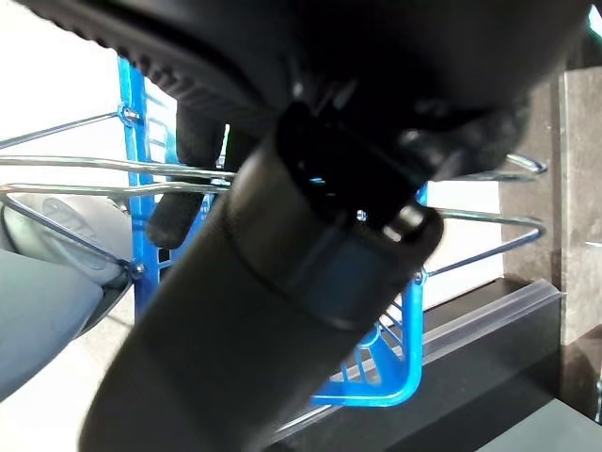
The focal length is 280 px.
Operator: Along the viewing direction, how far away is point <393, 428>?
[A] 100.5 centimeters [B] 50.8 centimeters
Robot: B
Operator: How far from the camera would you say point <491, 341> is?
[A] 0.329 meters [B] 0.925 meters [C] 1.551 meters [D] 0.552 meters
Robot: D
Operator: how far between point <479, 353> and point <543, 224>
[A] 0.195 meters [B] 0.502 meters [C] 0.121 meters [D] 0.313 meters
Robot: D
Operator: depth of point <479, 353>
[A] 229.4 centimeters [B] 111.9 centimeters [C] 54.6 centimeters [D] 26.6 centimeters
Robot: C
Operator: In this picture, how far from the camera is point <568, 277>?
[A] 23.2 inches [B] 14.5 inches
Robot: A
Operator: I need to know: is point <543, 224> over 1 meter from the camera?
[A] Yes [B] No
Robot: B
